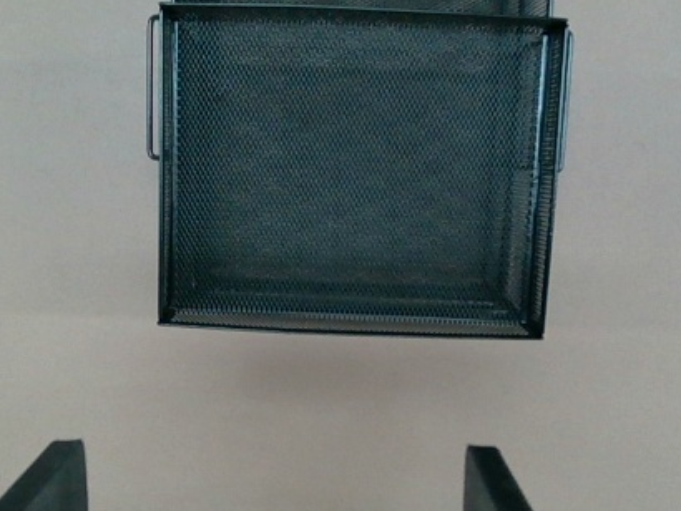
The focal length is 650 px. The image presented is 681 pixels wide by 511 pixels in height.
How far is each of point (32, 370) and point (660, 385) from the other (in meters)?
0.558

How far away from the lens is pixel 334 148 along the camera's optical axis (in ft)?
1.775

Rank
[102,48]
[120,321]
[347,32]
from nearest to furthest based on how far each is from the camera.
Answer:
1. [347,32]
2. [102,48]
3. [120,321]

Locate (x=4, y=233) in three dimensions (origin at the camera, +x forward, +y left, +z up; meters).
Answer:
(0.547, 0.292, 0.020)

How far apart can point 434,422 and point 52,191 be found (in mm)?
390

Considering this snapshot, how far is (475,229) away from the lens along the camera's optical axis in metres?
0.554

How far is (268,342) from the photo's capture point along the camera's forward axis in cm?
56.7

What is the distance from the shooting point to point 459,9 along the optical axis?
52.5 cm

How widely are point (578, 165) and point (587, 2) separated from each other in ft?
0.444

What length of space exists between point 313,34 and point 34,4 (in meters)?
0.265

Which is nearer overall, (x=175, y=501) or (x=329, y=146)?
(x=329, y=146)

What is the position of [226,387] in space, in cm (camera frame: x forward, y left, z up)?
(57.3, 10.1, -11.6)

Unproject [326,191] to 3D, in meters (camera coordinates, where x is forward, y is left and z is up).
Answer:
(0.547, 0.012, 0.055)

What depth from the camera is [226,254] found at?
55.4 centimetres

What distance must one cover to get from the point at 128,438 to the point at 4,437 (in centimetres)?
11.3

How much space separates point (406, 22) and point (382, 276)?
0.233 metres

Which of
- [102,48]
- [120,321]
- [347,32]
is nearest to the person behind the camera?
[347,32]

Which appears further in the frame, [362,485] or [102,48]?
[362,485]

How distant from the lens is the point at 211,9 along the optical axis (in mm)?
375

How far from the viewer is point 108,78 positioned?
0.529 metres

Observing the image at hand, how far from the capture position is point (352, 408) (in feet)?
1.896

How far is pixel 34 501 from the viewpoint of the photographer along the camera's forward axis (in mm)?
123

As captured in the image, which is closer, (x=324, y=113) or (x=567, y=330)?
(x=324, y=113)
